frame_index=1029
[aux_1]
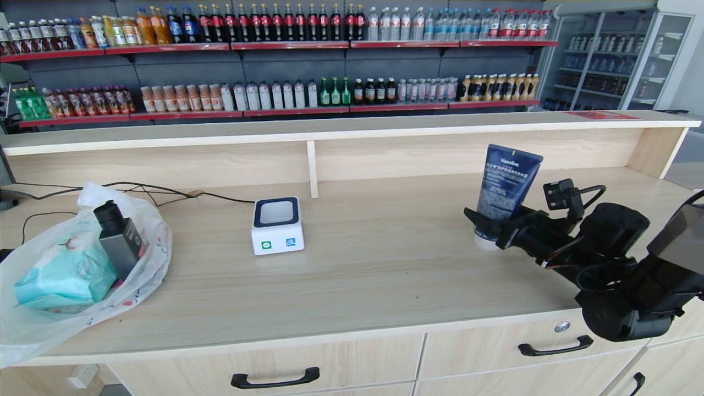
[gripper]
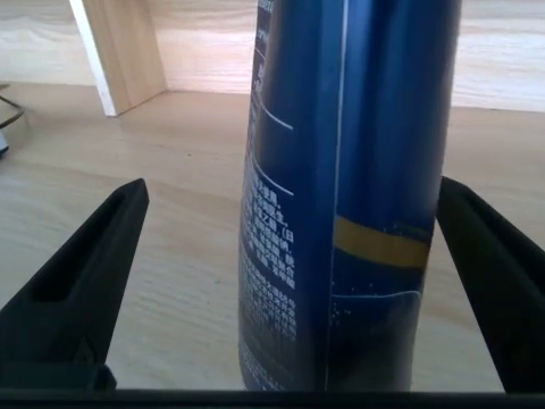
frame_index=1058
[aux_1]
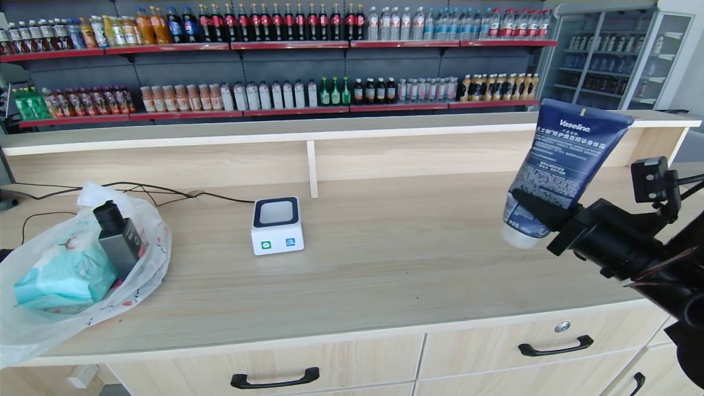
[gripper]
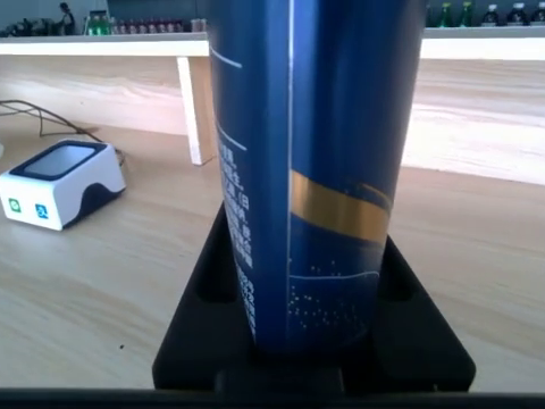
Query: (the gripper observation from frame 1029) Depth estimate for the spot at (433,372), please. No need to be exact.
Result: 16cm.
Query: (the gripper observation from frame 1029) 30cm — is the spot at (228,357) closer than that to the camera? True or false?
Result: True.
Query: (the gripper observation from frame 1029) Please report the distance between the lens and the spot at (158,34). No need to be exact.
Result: 46cm.
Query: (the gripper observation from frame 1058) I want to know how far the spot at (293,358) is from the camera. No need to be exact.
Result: 7cm.
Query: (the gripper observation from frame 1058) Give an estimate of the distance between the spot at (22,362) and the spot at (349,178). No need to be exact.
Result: 32cm.
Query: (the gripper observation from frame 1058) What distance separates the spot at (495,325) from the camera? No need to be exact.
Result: 27cm.
